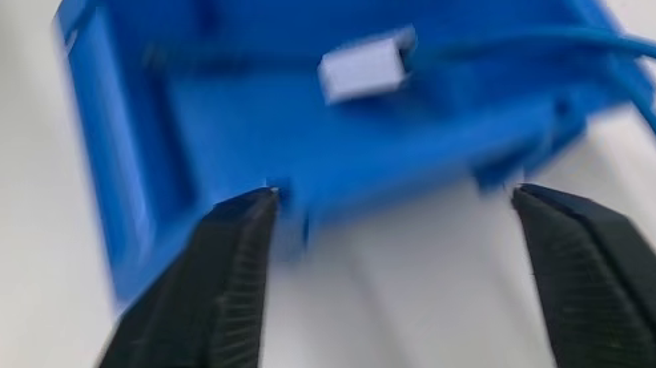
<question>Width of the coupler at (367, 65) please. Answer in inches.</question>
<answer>Approximately 0.9in.</answer>
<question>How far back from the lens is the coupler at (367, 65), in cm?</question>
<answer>Approximately 21.1cm.</answer>
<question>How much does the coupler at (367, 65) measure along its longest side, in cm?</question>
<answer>Approximately 3.5cm.</answer>
